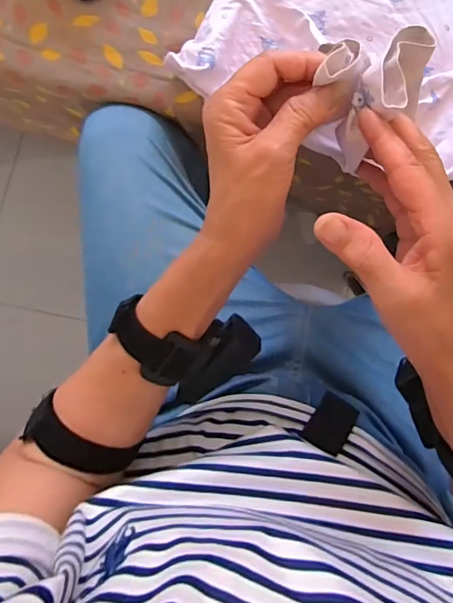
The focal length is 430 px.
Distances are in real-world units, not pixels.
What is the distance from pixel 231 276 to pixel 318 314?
211 mm

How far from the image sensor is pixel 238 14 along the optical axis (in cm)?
42.8

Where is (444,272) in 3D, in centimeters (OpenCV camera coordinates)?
(11.5, -1.6, 21.6)

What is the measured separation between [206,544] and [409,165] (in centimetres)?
21.7

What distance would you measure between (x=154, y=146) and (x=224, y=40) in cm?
14.4

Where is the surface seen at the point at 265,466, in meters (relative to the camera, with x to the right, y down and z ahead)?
(0.030, 0.101, 0.324)

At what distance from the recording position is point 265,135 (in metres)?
0.233

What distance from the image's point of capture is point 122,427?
324 mm

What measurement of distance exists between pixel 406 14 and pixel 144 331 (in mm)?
446

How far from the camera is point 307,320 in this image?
0.467 m

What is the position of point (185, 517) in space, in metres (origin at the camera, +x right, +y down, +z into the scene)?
(-0.018, 0.109, 0.282)

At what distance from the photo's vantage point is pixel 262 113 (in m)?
0.257

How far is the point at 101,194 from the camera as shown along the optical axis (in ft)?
1.581

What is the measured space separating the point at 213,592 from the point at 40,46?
528mm

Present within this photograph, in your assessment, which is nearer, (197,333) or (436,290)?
(436,290)

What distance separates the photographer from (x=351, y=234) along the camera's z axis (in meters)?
0.220

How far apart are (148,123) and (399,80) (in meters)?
0.339

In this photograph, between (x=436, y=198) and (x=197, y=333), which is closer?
(x=436, y=198)

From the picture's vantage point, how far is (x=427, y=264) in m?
0.219

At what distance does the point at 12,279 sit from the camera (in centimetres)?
109.3
